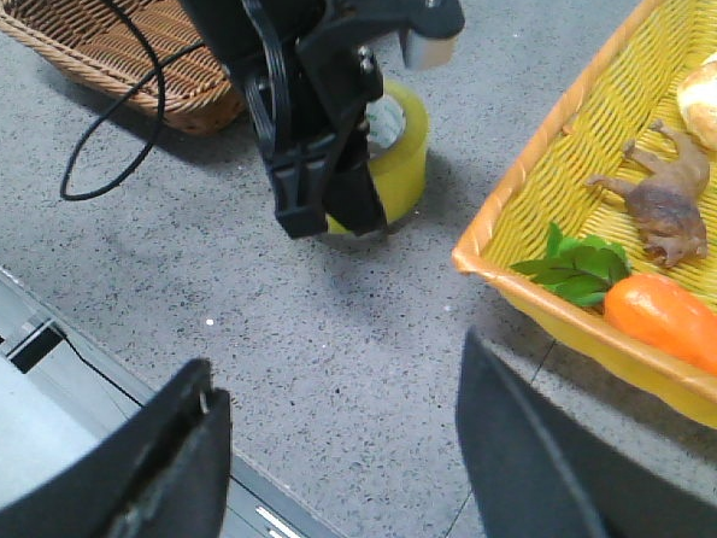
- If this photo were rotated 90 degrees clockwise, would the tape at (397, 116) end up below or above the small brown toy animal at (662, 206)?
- above
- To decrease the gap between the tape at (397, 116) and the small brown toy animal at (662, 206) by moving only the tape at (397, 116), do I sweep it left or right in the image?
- right
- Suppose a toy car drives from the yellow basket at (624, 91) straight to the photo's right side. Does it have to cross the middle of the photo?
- no
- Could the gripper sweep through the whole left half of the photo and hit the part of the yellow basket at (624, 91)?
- no
